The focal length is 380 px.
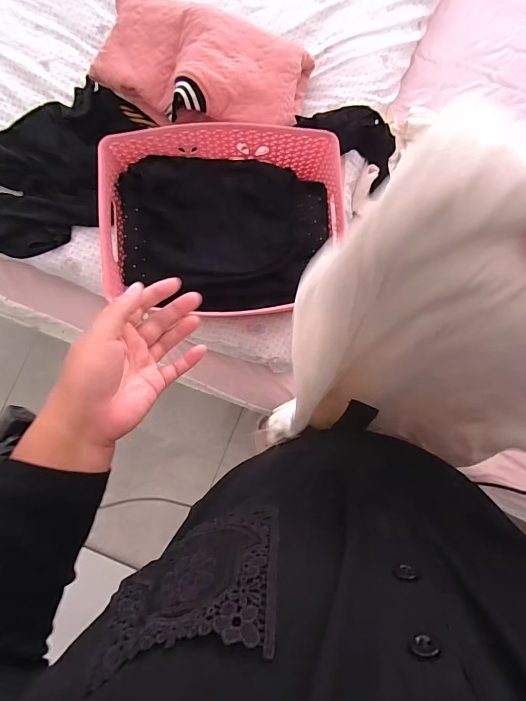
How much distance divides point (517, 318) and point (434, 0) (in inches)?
42.20

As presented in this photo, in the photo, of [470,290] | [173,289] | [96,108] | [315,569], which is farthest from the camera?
[96,108]

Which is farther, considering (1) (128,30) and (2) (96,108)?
(2) (96,108)

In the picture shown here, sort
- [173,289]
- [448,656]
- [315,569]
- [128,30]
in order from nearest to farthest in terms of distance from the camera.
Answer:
[448,656] < [315,569] < [173,289] < [128,30]

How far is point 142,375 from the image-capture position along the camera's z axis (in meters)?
0.343

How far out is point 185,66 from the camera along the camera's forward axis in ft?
2.233

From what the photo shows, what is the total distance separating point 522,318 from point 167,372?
0.940 ft

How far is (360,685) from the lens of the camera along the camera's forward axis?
5.62 inches

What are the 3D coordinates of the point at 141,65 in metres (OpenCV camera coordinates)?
(-0.225, -0.529, 0.696)

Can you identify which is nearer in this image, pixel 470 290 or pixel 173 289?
pixel 470 290

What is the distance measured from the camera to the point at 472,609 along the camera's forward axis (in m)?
0.171

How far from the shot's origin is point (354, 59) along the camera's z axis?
2.720 ft

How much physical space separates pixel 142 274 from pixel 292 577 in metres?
0.585

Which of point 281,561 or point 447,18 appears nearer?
point 281,561

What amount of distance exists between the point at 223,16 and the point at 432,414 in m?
0.826

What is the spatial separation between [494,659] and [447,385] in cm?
24.8

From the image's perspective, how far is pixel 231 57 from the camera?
709 millimetres

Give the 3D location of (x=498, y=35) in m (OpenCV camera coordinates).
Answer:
(0.600, -0.804, 0.958)

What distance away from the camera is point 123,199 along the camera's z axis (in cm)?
66.4

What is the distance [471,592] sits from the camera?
17.8 centimetres

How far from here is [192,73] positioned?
0.673 meters

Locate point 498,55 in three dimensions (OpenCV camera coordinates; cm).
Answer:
(61.7, -77.4, 98.4)

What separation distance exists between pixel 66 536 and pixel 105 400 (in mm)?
109
